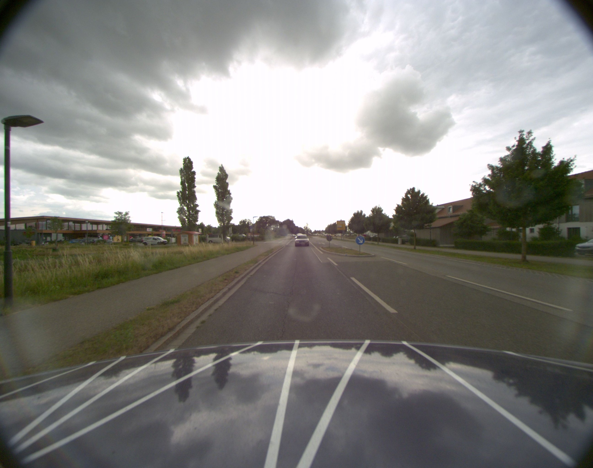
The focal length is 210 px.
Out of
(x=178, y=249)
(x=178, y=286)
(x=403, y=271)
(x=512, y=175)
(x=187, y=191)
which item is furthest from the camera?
(x=187, y=191)

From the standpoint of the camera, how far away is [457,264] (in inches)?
422

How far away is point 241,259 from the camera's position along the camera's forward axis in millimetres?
14105

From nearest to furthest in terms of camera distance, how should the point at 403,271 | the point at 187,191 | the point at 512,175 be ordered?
the point at 403,271 < the point at 512,175 < the point at 187,191

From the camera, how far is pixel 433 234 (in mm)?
31168

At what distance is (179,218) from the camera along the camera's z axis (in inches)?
1595

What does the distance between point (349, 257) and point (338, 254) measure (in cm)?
162

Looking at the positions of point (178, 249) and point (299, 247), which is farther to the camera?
point (178, 249)

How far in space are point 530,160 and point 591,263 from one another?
7.18m

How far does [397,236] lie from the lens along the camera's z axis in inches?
1676

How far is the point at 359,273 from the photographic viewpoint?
825cm

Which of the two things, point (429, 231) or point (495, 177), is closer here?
point (495, 177)

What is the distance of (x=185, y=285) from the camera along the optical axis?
6.98 meters

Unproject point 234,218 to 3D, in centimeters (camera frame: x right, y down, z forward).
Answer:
(-1278, -354, 4224)

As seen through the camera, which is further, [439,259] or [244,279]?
[439,259]

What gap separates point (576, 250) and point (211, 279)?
2583 cm

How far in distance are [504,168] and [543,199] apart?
2412mm

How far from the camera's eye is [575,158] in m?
10.8

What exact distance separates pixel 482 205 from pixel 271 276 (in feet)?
44.6

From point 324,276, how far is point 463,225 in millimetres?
28876

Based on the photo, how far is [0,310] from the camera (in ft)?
14.6

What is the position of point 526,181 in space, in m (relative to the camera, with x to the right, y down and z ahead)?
(11.54, -2.76, 10.49)

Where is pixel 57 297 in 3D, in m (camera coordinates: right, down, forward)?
(-6.39, 1.64, 5.55)
